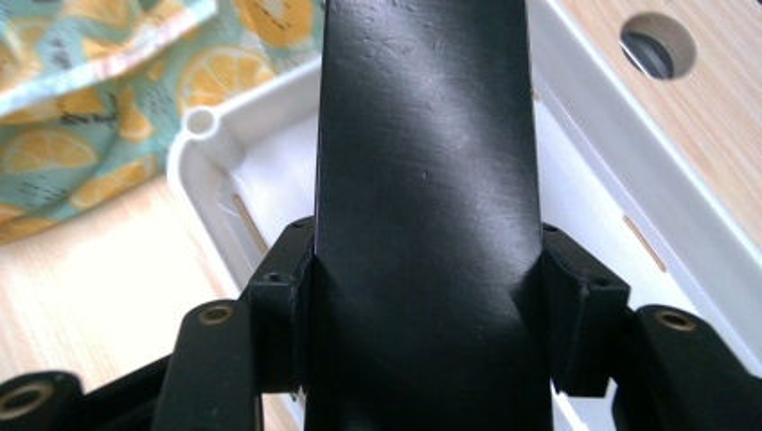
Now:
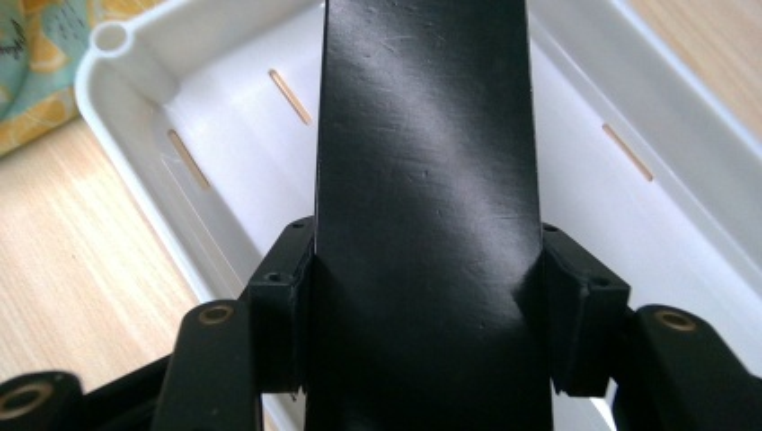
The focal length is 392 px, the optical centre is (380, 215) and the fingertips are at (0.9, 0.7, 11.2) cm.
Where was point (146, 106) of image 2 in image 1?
[216, 173]
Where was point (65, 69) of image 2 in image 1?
[151, 138]
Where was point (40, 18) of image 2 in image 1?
[132, 92]
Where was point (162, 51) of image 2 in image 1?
[238, 128]
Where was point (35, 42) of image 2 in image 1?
[125, 112]
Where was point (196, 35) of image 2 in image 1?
[269, 114]
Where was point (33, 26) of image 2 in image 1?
[124, 97]
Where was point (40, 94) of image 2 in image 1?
[126, 159]
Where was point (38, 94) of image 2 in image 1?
[124, 158]
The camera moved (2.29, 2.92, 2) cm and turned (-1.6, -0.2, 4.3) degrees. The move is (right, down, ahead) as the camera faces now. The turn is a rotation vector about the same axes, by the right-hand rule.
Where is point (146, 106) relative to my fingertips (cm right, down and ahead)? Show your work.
In image 1: (216, 173)
Lens distortion: small
Corrected for the turn = (216, 173) rotated by (1.6, 0.2, -4.3) degrees = (214, 174)
Parallax in x = 214 - 146 = 68 px
Pixels from centre = 214 - 380 = -166 px
Depth = (focal length · move right - pixels from centre · move ahead) / parallax = (392 · 2.29 - (-166) · 2) / 68 = (897.68 - (-332)) / 68 = 1229.68 / 68 = 18.1 cm
Right of the camera = (x - centre x) · depth / focal length = (146 - 380) · 18.1 / 392 = -10.8 cm
Down from the camera = (y - centre y) · depth / focal length = (106 - 215) · 18.1 / 392 = -5.0 cm
Offset = (right, down, depth) - fingertips = (-10.8, -5.0, 18.1) - (0.9, 0.7, 11.2) = (-11.7, -5.7, 6.9) cm
If I closed now, would that point be between the fingertips? no
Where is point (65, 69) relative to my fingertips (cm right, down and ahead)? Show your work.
In image 1: (151, 138)
Lens distortion: small
Corrected for the turn = (151, 138) rotated by (1.6, 0.2, -4.3) degrees = (146, 144)
Parallax in x = 146 - 65 = 81 px
Pixels from centre = 146 - 380 = -234 px
Depth = (focal length · move right - pixels from centre · move ahead) / parallax = (392 · 2.29 - (-234) · 2) / 81 = (897.68 - (-468)) / 81 = 1365.68 / 81 = 16.9 cm
Right of the camera ≈ -13.7 cm
Down from the camera ≈ -6.4 cm
Offset = (right, down, depth) - fingertips = (-13.7, -6.4, 16.9) - (0.9, 0.7, 11.2) = (-14.6, -7.1, 5.7) cm
If I closed now, would that point be between the fingertips? no
